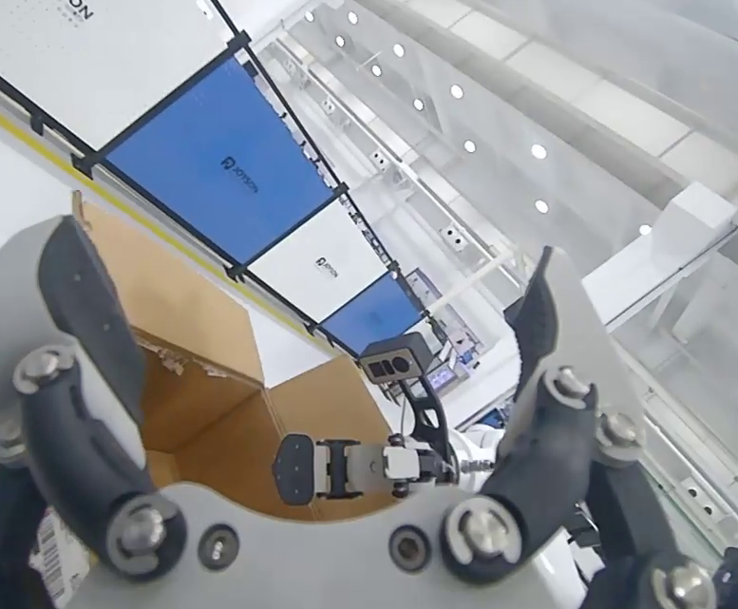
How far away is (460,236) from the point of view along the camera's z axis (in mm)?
7439

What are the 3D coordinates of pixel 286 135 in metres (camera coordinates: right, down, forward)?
(-0.529, -1.100, 2.812)

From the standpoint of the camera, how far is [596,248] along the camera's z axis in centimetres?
698.5

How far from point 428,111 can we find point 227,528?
8.374 meters

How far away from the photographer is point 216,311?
1.864 ft

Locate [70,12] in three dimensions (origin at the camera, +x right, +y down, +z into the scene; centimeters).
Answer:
(-133.5, -129.4, 168.3)

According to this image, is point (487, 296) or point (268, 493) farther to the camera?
point (487, 296)

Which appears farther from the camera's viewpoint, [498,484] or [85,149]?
[85,149]

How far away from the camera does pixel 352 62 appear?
24.952 feet

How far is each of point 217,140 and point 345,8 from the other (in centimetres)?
630.7

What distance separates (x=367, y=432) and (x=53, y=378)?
0.492 m

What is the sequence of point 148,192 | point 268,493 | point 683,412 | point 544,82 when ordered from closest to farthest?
point 268,493 → point 148,192 → point 544,82 → point 683,412

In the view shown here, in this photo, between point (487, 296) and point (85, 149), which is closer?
point (85, 149)

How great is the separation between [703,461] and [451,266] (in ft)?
13.824

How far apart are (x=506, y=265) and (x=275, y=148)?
5.334 metres

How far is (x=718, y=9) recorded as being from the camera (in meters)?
3.975

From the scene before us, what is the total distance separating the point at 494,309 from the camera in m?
7.127

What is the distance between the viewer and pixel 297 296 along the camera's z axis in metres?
4.216

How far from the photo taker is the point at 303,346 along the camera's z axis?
168.41 inches

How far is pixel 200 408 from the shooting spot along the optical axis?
567mm

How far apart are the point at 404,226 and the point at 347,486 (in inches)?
283.96

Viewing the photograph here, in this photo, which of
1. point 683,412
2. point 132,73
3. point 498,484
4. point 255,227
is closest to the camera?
point 498,484

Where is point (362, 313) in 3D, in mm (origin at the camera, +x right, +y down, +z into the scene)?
(-66, 80, 4742)
